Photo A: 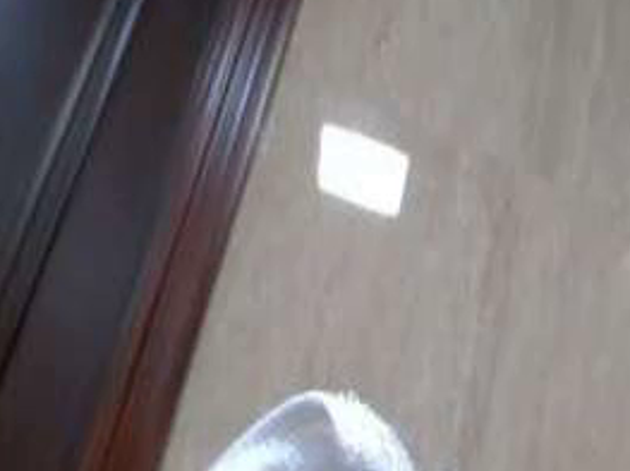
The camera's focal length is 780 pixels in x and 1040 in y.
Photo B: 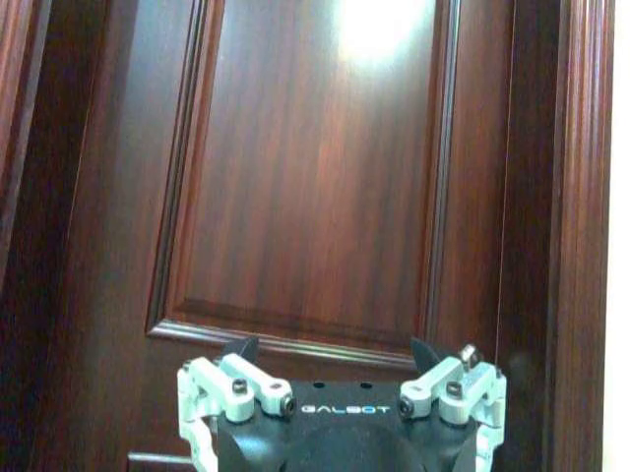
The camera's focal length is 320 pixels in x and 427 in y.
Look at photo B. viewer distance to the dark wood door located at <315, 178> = 49 centimetres
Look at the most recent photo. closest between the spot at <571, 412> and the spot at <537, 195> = the spot at <571, 412>
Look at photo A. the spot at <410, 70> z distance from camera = 75 centimetres
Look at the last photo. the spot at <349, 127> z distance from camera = 51 centimetres
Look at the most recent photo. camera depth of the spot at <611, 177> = 48 centimetres
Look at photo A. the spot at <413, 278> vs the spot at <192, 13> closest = the spot at <413, 278>
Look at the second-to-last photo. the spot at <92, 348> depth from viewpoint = 74 centimetres
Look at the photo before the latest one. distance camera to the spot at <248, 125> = 71 centimetres
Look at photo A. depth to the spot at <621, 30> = 79 centimetres
